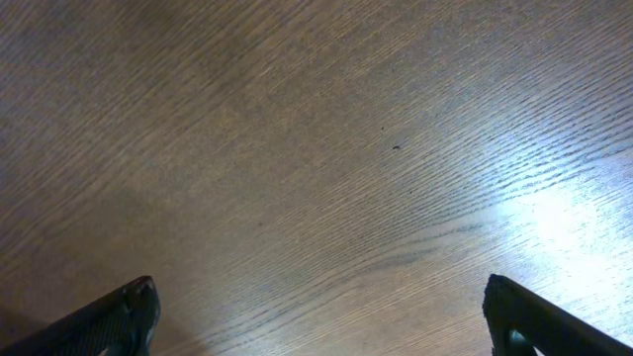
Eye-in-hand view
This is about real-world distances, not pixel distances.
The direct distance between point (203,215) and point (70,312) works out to 17 cm.
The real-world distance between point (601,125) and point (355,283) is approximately 19 cm.
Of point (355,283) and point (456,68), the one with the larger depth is point (355,283).
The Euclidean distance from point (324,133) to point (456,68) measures 9 cm.
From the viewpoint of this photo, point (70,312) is 28 cm away.
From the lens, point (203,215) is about 23 cm away.
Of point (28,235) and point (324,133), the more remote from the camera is point (28,235).
